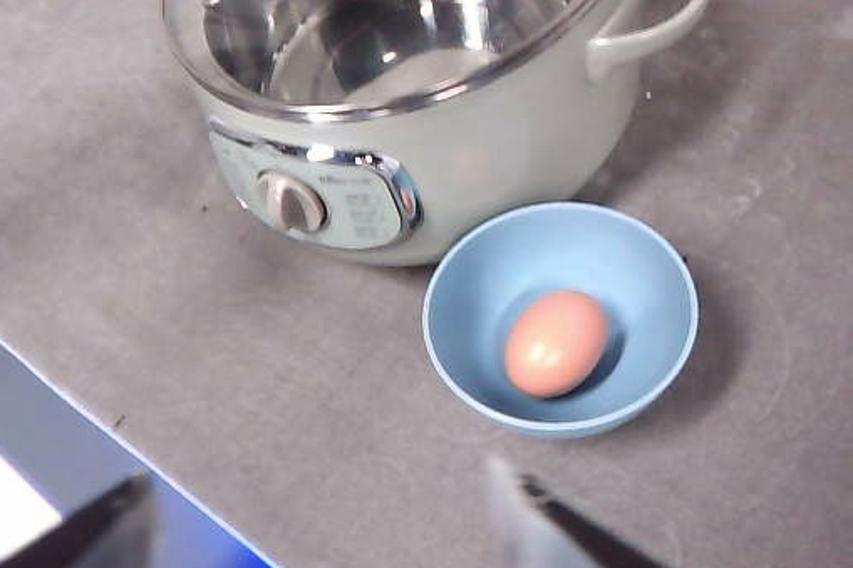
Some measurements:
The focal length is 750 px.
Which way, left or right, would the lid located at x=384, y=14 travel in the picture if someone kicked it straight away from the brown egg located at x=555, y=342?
left
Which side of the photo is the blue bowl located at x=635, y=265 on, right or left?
right
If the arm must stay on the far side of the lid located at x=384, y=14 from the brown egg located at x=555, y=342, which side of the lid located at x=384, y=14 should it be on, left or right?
left
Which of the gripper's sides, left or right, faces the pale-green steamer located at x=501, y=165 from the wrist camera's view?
right
